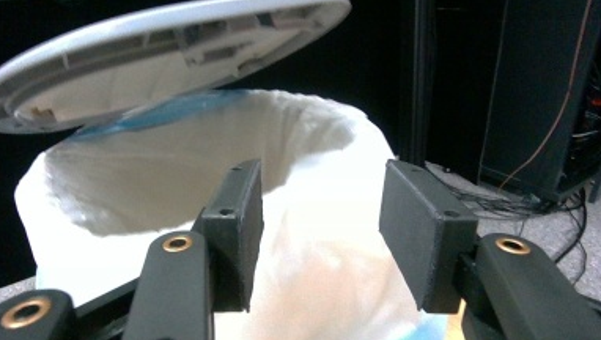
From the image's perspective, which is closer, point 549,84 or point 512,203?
point 549,84

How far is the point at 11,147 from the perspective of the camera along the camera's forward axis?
2.823ft

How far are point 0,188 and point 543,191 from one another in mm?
1779

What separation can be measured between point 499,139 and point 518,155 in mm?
88

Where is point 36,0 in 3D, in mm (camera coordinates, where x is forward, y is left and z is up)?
(757, 602, 386)

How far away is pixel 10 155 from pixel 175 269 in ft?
3.594

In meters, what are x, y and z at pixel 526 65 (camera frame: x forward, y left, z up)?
(1.137, -0.736, 0.342)

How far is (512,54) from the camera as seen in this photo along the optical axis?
3.764 feet

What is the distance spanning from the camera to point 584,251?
1187 millimetres

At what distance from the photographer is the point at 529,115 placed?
3.948ft

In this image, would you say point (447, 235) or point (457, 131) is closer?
point (447, 235)

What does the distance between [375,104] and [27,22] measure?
112.3 cm

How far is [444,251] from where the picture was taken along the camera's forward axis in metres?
0.076

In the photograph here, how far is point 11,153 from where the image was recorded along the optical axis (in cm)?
86.6

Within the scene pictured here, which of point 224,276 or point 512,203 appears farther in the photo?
point 512,203

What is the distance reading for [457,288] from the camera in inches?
3.03

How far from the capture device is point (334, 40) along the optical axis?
1.181 meters
